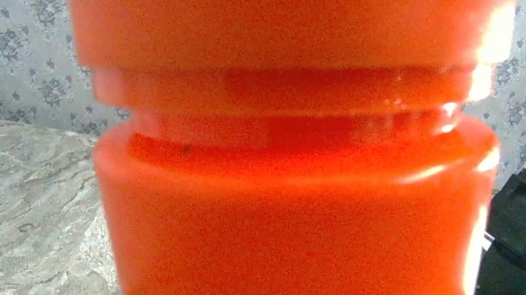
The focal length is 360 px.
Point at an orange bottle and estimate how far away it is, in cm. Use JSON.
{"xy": [295, 175], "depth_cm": 4.6}
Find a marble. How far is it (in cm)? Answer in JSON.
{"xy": [57, 268], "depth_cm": 31.6}
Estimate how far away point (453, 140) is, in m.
0.054
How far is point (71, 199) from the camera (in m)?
0.405
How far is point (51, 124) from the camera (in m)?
0.615
